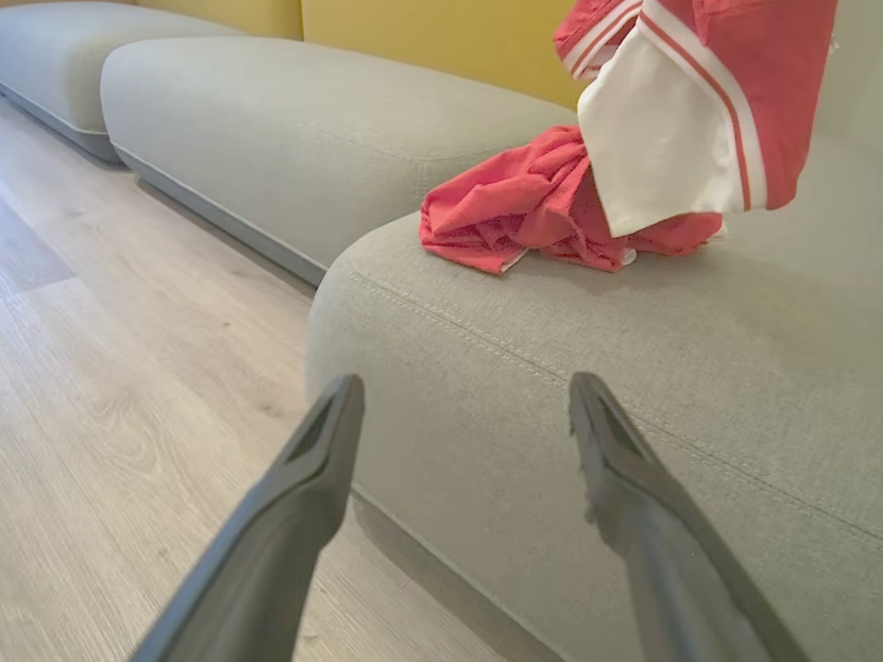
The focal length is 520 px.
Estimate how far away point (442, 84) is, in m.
1.033
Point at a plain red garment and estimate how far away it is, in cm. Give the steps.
Location: (519, 206)
Endpoints: (569, 125), (571, 261)
Size in the image = sqrt((571 - 569)**2 + (261 - 125)**2) = 136 px
Actual size ~ 10.2 cm
Depth = focal length * actual size / size in the image = 520 * 10.2 / 136 = 39.0 cm
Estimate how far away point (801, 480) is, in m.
0.290
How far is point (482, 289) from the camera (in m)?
0.403
